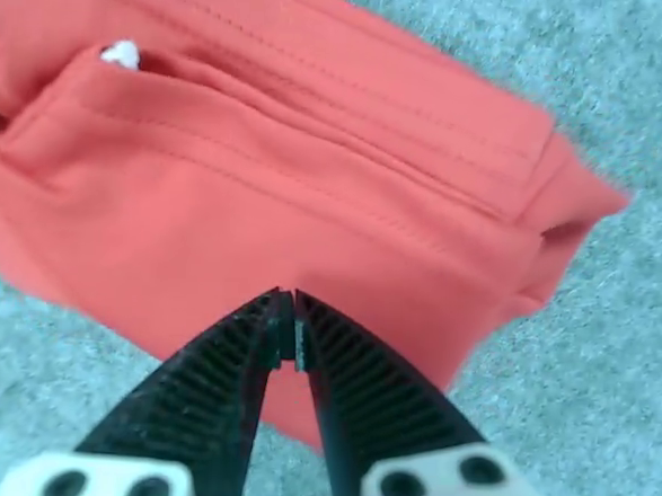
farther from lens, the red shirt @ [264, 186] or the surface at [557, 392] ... The surface at [557, 392]
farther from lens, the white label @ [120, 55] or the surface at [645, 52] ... The surface at [645, 52]
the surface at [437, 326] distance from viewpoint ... 152 mm
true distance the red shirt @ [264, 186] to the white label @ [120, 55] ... 48 mm
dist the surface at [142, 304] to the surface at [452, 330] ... 91 mm
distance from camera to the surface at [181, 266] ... 145 mm
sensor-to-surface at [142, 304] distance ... 147 mm
